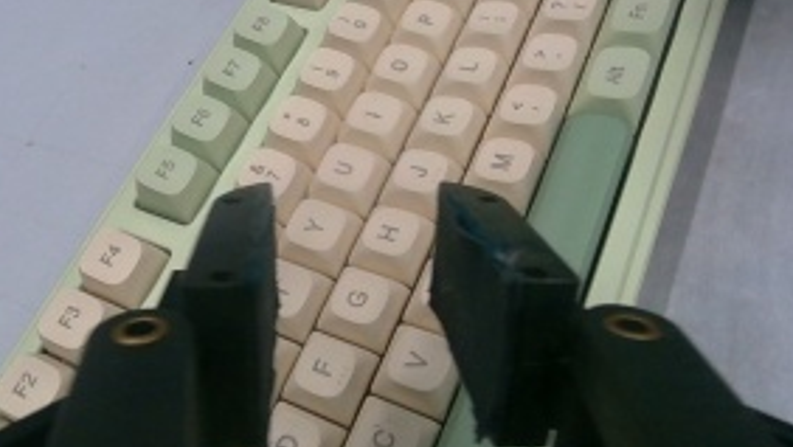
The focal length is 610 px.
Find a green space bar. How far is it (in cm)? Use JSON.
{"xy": [575, 175], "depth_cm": 14.9}
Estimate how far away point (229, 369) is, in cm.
8.3
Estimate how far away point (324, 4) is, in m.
0.198
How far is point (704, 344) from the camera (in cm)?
15.1
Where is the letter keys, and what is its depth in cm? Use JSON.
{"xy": [355, 288], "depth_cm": 14.7}
